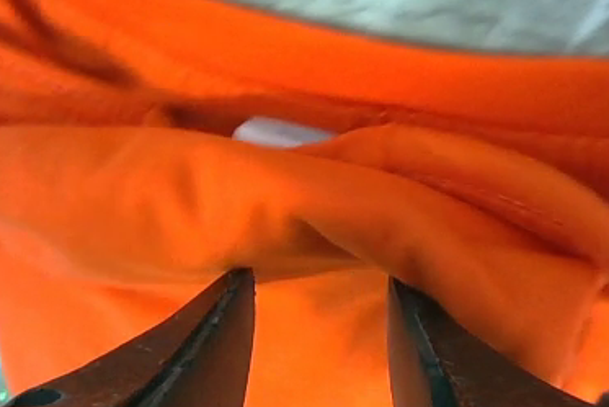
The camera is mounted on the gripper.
The camera sees the orange cloth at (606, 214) at a depth of 12.0 cm.
The left/right displacement of the orange cloth relative to the tool tip is 5.5 cm to the right.
